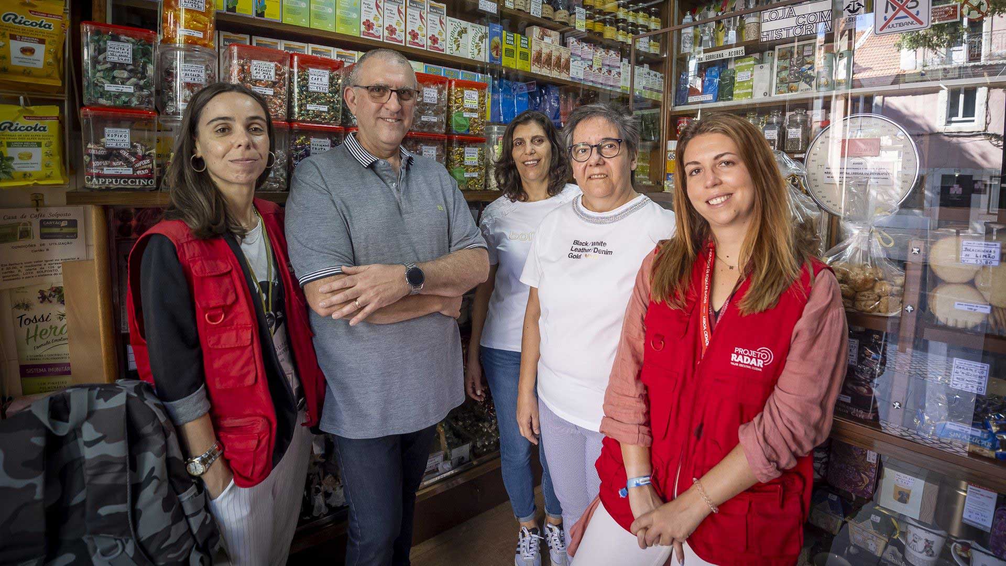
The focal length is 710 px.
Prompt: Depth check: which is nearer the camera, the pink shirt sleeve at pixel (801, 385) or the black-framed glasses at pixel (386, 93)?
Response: the pink shirt sleeve

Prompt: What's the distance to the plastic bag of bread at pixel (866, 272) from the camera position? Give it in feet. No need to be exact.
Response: ~5 ft

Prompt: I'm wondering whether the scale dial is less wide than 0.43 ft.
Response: no

